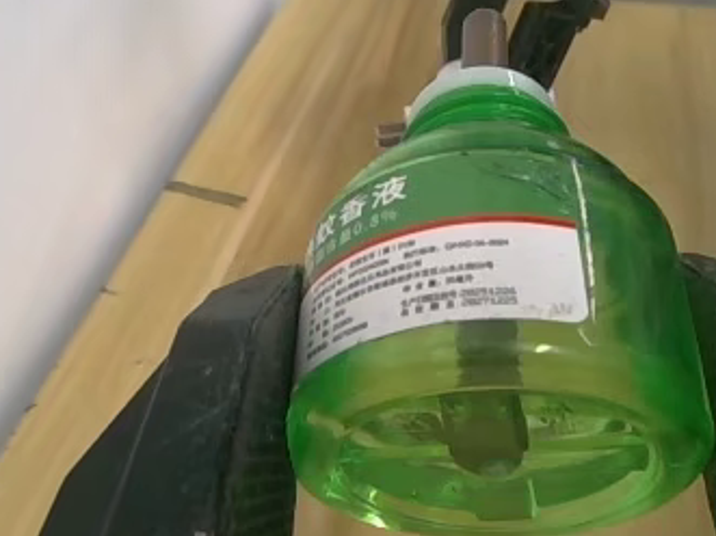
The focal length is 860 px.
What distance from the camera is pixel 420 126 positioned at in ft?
0.35

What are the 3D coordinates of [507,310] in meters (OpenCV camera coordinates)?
(0.013, 0.003, 0.071)

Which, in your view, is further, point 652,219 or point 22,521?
point 22,521

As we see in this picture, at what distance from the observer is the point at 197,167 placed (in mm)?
471

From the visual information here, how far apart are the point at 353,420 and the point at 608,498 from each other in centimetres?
3.0

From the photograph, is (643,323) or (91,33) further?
(91,33)

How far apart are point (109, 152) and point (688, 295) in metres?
0.41

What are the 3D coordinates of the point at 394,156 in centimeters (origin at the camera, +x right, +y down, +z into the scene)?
(0.4, -1.2, 9.0)

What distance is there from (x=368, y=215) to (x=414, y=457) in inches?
0.95

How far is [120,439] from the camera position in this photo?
0.224ft

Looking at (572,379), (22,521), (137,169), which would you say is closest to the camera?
(572,379)

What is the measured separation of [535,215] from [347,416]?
2.5cm

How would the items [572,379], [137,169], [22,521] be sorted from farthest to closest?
[137,169], [22,521], [572,379]

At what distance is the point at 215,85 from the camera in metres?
0.56

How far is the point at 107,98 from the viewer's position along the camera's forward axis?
44.6cm

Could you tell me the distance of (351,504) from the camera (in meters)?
0.09

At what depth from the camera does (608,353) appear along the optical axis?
71 millimetres

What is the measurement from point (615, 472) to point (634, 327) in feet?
0.06

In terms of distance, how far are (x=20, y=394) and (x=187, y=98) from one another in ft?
0.69

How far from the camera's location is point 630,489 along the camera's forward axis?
85 millimetres

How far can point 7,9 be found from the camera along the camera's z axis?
0.37 m

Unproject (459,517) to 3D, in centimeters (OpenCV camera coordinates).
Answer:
(1.1, 2.7, 9.4)

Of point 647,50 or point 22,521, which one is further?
point 647,50
